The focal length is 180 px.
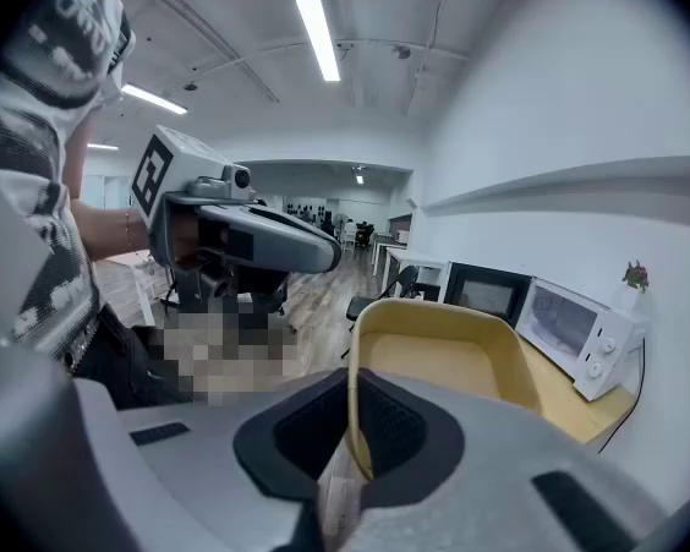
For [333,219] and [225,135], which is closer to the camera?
[225,135]

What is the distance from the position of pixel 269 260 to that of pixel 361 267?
4630 millimetres

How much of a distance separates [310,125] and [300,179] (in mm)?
2098

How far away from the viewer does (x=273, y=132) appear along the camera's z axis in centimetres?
308.1

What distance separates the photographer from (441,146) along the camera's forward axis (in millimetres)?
2187

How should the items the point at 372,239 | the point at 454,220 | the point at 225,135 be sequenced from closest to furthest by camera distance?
1. the point at 454,220
2. the point at 225,135
3. the point at 372,239

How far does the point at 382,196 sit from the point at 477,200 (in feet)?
12.860

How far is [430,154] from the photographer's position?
2.725 meters

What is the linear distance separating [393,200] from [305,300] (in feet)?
13.113

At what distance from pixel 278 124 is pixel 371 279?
3731 millimetres

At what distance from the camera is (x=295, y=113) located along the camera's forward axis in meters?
2.944

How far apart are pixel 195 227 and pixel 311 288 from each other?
113.15 inches

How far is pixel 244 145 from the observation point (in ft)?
10.379

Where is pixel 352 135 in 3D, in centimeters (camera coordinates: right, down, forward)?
(13.0, -267.5, 303.5)

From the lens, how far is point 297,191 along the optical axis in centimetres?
512.5

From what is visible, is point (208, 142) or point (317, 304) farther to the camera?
point (208, 142)

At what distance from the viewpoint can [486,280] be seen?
1.950 feet

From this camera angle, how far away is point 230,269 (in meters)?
0.174

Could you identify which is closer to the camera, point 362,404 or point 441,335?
point 362,404

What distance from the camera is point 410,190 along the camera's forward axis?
3290 millimetres

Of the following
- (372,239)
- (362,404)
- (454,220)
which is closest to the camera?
(362,404)

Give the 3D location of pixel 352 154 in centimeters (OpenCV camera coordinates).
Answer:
(13.5, -229.2, 314.8)

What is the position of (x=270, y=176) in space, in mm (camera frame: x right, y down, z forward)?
(-2177, -2899, 4885)
